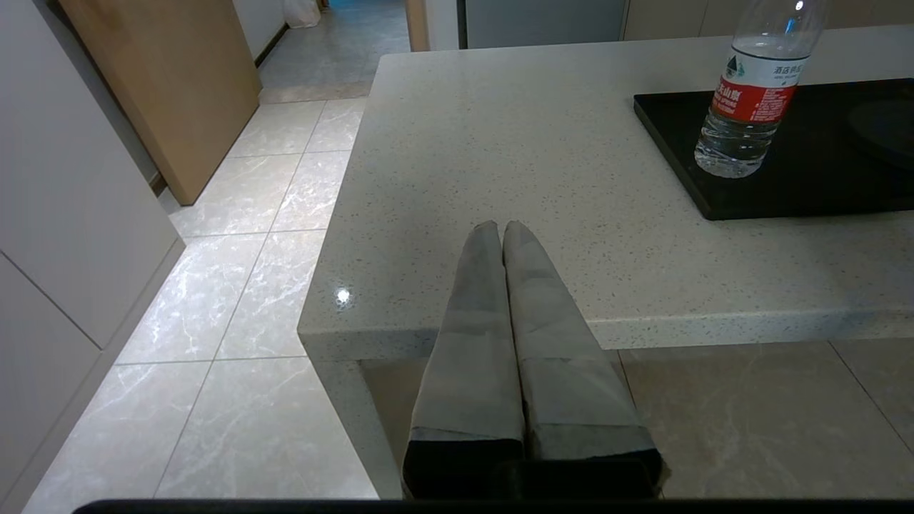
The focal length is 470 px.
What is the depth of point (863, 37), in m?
0.763
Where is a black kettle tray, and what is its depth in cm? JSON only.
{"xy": [820, 177], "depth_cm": 47.7}
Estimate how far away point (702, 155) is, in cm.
49.0
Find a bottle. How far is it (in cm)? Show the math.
Position in the image: (782, 23)
Opposite edges: (725, 67), (790, 96)
Apparent size = sqrt((790 - 725)^2 + (96 - 67)^2) = 71 px
Actual size: about 6.4 cm
Distance = focal length * actual size / apparent size = 470 * 6.4 / 71 = 42.4 cm
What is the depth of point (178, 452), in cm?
120.0
